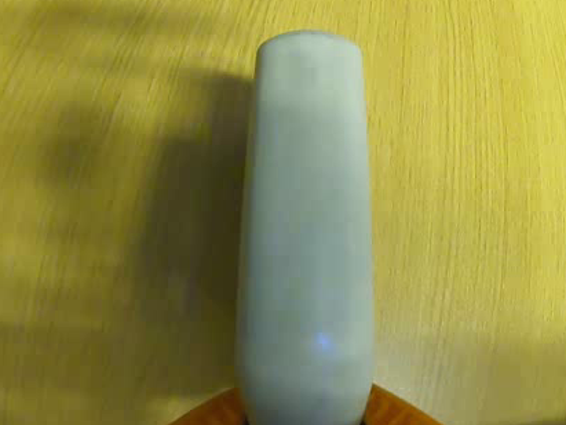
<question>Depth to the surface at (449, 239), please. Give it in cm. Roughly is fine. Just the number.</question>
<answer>22</answer>
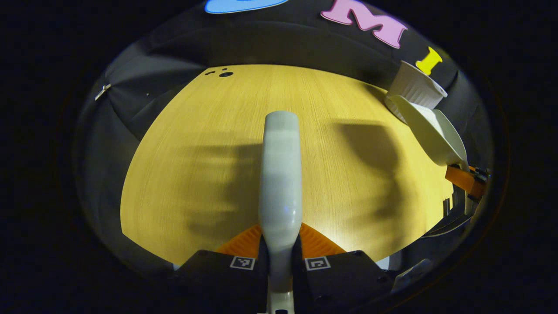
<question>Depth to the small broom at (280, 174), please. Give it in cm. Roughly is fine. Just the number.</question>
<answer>12</answer>
